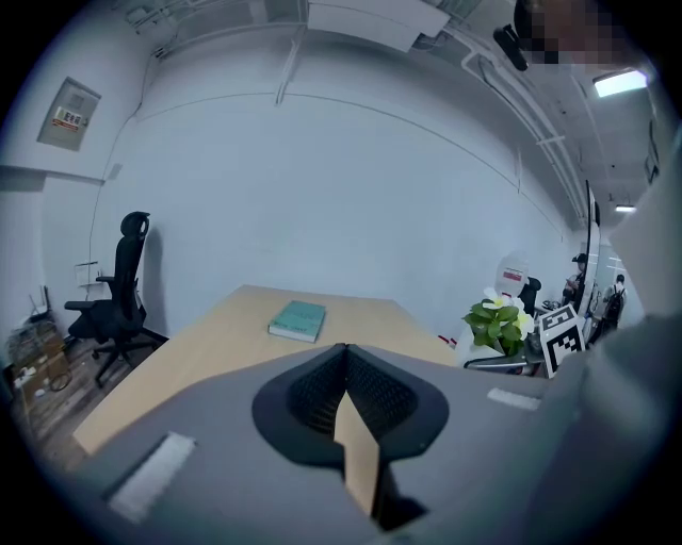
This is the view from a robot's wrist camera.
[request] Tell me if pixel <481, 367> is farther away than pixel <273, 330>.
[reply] Nope.
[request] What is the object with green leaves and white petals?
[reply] It is a plant with white flowers, which may be artificial.
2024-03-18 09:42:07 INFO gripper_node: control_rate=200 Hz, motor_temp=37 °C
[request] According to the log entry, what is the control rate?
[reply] The control rate is 200 Hz.
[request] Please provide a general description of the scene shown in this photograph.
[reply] The photograph is a wide fisheye view of an indoor room with white walls, seen from behind a dark gripper. A light wooden table with an item lying on it stands in front of the gripper, and furniture and other items are visible on both sides. Pipes and bright light fixtures can be seen overhead.
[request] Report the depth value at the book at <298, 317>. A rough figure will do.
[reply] 23 inches.
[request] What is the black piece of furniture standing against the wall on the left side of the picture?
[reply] It is an office chair with a headrest and armrests.
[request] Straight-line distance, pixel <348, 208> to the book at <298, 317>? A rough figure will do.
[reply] 28 inches.
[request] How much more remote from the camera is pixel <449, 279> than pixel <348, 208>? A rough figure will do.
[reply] 8 inches.
